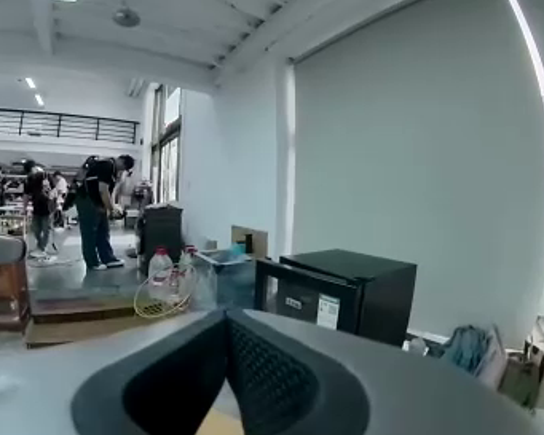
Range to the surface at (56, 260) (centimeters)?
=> 262.2 centimeters.
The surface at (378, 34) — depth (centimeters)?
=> 137.0 centimeters.
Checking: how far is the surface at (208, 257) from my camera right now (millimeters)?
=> 1915 millimeters.
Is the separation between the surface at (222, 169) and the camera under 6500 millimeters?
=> Yes.
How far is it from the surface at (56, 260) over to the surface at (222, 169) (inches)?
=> 109.8 inches.
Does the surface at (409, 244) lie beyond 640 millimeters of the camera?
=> Yes.
